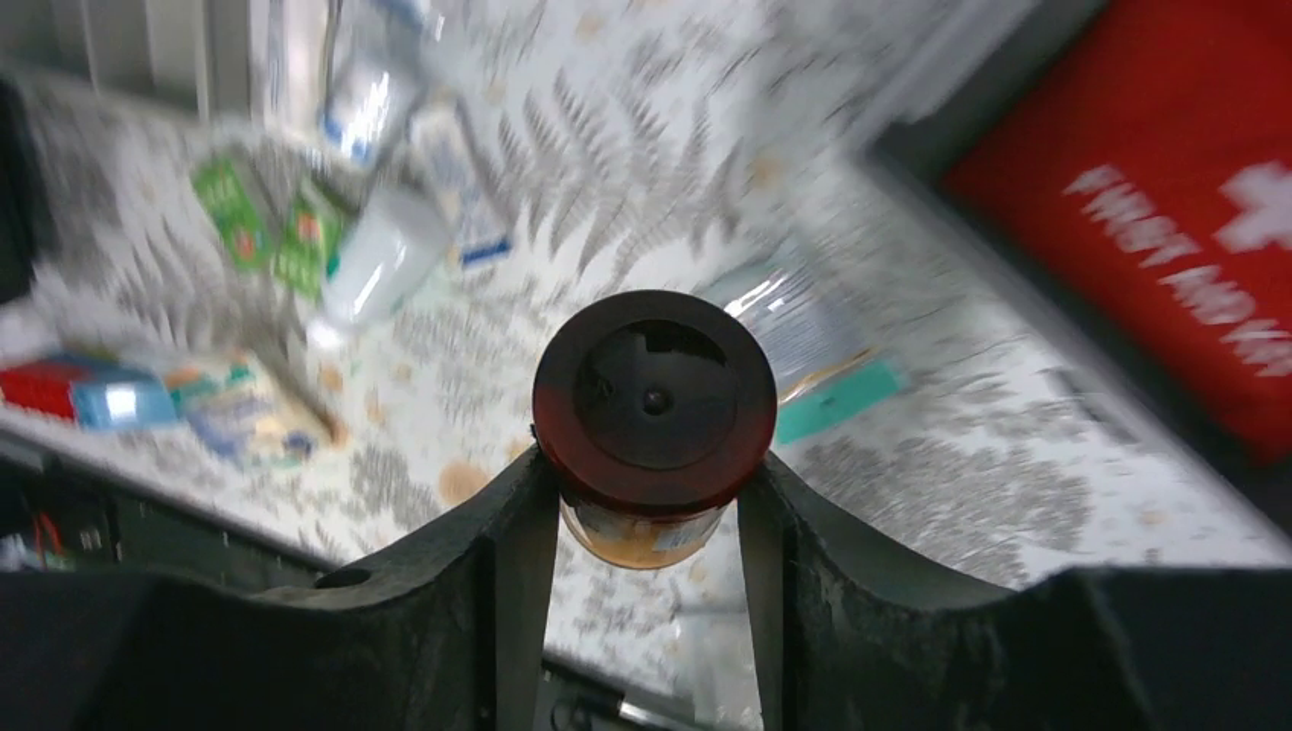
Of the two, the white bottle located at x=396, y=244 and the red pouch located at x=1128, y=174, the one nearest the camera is the red pouch.
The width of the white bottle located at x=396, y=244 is 4 cm.
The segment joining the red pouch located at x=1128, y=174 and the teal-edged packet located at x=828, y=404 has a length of 16 cm.
